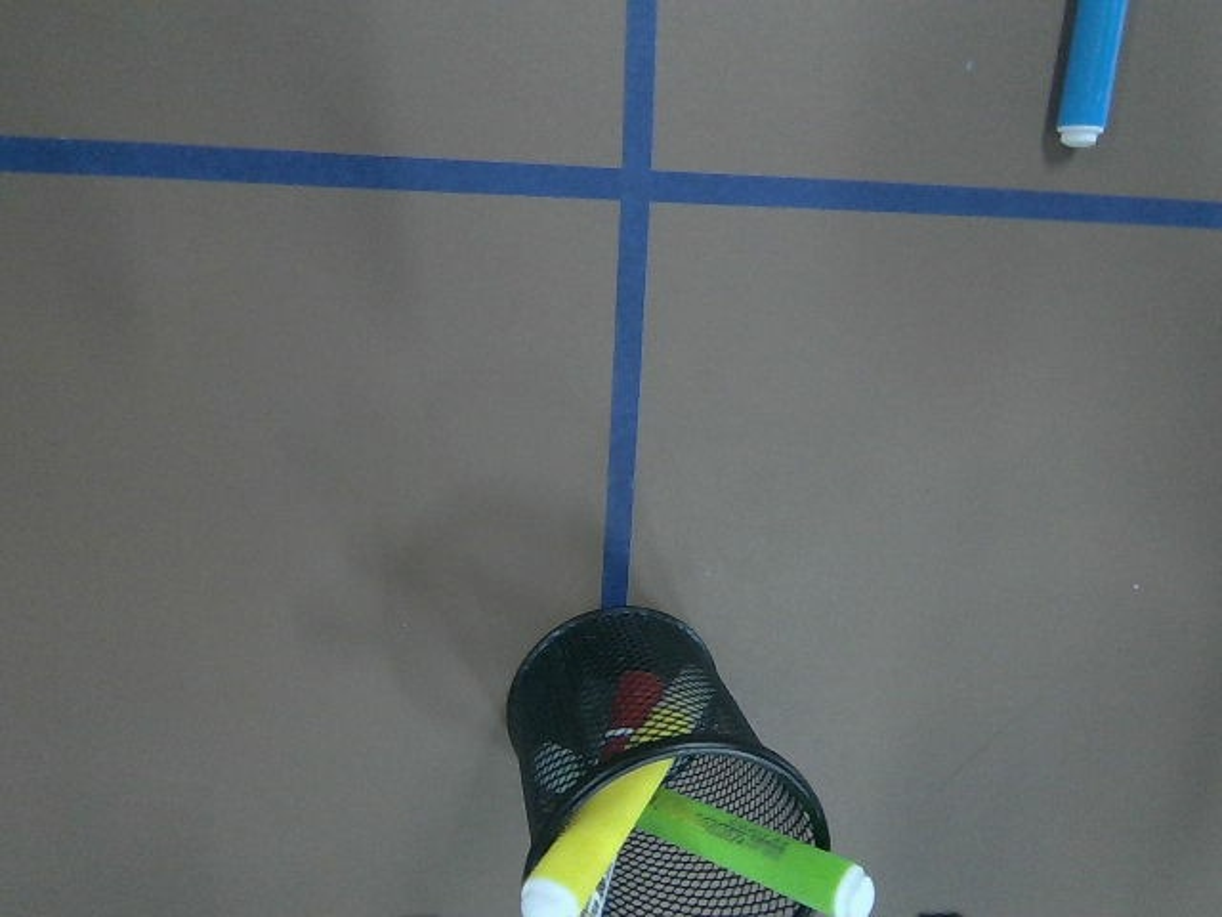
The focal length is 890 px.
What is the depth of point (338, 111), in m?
0.270
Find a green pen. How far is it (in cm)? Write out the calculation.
Position in the image: (821, 879)
Opposite edges: (748, 878), (770, 829)
Apparent size = sqrt((770 - 748)**2 + (878 - 829)**2) = 54 px
True size ~ 1.5 cm
Depth = focal length * true size / apparent size = 890 * 1.5 / 54 = 24.7 cm
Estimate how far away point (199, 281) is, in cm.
27.4
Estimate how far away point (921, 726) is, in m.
0.373
